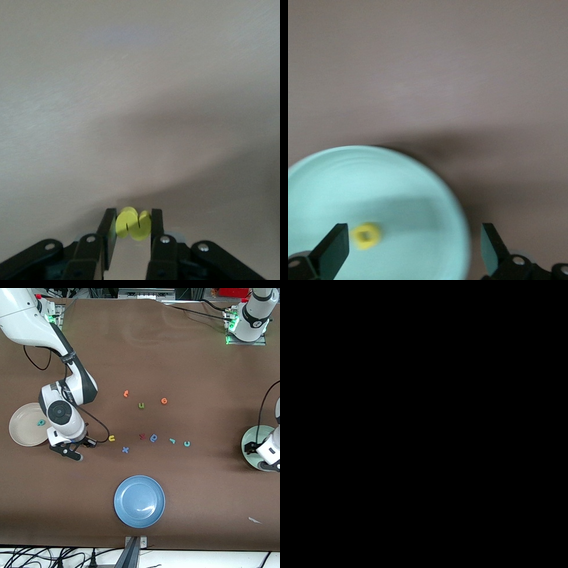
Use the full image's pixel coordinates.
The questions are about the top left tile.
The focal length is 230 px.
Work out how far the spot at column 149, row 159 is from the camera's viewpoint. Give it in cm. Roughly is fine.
The camera is 18 cm from the spot at column 149, row 159.
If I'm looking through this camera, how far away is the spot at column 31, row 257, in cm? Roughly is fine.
Roughly 10 cm.
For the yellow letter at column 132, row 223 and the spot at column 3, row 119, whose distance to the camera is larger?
My answer is the spot at column 3, row 119.
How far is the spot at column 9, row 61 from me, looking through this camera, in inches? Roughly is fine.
It's 7 in away.
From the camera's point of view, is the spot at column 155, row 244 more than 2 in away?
yes
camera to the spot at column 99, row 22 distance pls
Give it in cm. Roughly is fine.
Close to 17 cm.
